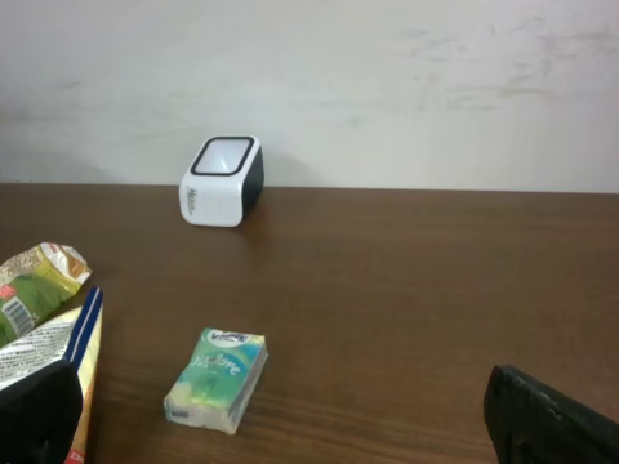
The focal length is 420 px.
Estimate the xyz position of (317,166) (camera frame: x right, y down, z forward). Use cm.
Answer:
(1.2, -9.8, 63.5)

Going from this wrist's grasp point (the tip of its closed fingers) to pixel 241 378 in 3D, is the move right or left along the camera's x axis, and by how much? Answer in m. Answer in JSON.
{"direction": "left", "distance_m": 0.041}

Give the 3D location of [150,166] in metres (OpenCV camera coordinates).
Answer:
(-0.273, -0.111, 0.698)

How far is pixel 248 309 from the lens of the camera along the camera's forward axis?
396 millimetres

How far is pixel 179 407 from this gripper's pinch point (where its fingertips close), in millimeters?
217

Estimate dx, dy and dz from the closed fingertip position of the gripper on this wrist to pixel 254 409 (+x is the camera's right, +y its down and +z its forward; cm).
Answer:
(-3.3, 9.3, 20.3)

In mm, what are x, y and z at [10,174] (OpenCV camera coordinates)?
(-580, -112, 770)

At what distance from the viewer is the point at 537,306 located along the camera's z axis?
383 millimetres

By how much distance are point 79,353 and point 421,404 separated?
23.8 centimetres

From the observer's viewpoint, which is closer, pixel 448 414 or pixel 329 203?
pixel 448 414

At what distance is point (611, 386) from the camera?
0.995 feet

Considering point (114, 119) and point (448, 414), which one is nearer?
point (448, 414)

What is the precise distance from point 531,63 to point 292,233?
13.78 inches

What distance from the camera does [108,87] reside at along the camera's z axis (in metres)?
0.642

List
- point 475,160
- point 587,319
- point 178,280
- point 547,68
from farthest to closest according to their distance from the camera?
point 475,160 → point 547,68 → point 178,280 → point 587,319

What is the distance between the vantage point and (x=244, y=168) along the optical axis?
21.49 inches

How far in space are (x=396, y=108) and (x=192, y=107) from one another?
0.303 meters

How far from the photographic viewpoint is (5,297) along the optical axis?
360mm

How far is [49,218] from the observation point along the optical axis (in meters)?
0.616

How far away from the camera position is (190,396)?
0.274 meters

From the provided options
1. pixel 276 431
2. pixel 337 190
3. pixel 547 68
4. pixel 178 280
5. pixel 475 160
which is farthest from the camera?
pixel 337 190

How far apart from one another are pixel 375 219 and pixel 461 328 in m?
0.212

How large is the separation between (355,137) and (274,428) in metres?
0.425

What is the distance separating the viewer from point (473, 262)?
0.447 m

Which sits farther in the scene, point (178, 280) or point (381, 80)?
point (381, 80)

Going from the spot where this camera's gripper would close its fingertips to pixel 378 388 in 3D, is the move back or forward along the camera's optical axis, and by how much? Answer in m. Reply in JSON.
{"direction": "forward", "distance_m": 0.214}

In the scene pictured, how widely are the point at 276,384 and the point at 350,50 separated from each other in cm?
42.6
